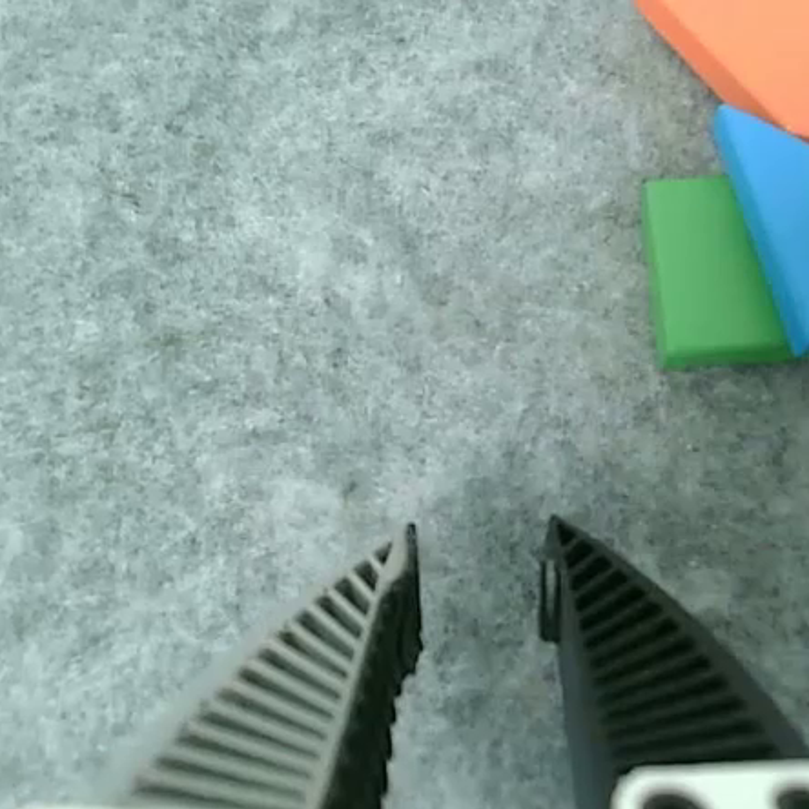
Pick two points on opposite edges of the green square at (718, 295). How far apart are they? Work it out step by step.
True size ≈ 3.4 cm
Edges: (708, 176), (725, 363)
Size in the image = sqrt((725 - 708)^2 + (363 - 176)^2) = 188 px
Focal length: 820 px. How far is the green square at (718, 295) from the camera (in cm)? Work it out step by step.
Distance from the camera = focal length * true size / size in the image = 820 * 3.4 / 188 = 14.8 cm
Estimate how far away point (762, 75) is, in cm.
14.8
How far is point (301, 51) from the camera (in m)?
0.170
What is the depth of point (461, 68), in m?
0.167
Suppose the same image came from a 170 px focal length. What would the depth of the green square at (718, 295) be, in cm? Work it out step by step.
Distance from the camera = focal length * true size / size in the image = 170 * 3.4 / 188 = 3.1 cm
